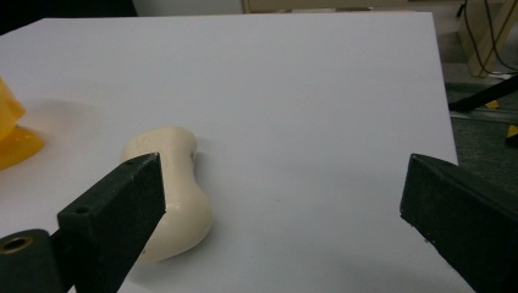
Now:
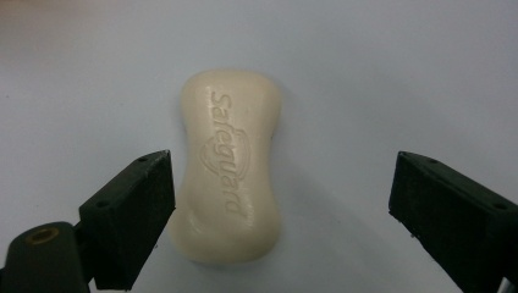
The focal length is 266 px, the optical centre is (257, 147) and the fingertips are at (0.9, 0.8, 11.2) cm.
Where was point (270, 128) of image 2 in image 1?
[185, 148]
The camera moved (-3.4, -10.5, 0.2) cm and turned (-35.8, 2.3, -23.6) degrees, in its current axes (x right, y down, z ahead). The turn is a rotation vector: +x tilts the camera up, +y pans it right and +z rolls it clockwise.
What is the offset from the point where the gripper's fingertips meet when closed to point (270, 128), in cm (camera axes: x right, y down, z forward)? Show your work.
In image 1: (185, 148)
Lens distortion: small
With the camera's turn undone = (185, 148) rotated by (35.8, -2.3, 23.6) degrees = (201, -84)
Disparity in y = -84 - 128 = -212 px
Pixels from centre = -84 - 147 = -231 px
Depth = (focal length * move down - pixels from centre * move ahead) / disparity = (266 * (-10.5) - (-231) * 0.2) / (-212) = (-2793 - (-46.2)) / (-212) = -2746.8 / (-212) = 13.0 cm
Right of the camera = (x - centre x) * depth / focal length = (270 - 257) * 13.0 / 266 = 0.6 cm
Down from the camera = (y - centre y) * depth / focal length = (128 - 147) * 13.0 / 266 = -0.9 cm
Offset = (right, down, depth) - fingertips = (0.6, -0.9, 13.0) - (0.9, 0.8, 11.2) = (-0.3, -1.7, 1.8) cm
Between the fingers? no
